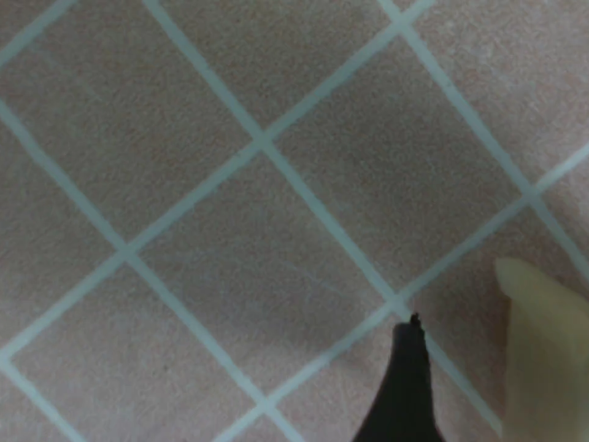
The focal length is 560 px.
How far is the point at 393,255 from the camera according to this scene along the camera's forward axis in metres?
0.13

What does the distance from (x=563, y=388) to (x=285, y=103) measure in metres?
0.09

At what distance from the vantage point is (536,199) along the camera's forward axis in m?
0.13

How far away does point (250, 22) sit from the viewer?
12.7 centimetres

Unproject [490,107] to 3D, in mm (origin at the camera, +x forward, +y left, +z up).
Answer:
(128, -46, 27)

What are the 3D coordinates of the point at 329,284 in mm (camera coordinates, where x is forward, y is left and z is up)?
(135, -8, -15)

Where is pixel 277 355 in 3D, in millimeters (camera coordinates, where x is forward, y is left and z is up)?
(138, 4, -33)

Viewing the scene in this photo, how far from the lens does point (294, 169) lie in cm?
13.2

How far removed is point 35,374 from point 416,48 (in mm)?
120

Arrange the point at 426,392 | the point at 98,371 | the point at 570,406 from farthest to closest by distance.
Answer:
1. the point at 98,371
2. the point at 570,406
3. the point at 426,392

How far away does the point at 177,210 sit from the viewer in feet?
0.44

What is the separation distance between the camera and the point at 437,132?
0.13 metres

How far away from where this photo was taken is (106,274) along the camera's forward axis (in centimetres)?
13.7

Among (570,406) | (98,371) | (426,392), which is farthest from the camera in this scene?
(98,371)

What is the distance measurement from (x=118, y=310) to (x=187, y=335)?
0.057ft

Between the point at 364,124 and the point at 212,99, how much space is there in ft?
0.12

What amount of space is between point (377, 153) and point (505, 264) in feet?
0.13

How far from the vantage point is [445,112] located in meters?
0.13

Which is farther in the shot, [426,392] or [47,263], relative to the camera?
[47,263]

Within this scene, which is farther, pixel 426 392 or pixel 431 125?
pixel 431 125

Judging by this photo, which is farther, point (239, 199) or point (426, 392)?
point (239, 199)

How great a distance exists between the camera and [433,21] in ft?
0.41

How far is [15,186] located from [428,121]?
0.319ft
